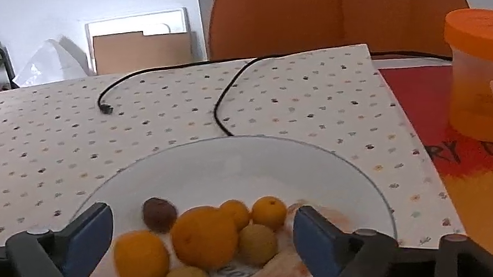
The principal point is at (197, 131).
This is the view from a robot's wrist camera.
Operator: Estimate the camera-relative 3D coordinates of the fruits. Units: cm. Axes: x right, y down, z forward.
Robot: (0.3, 7.5, 23.8)
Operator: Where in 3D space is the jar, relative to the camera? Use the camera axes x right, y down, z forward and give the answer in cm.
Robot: (25.2, -3.5, 29.6)
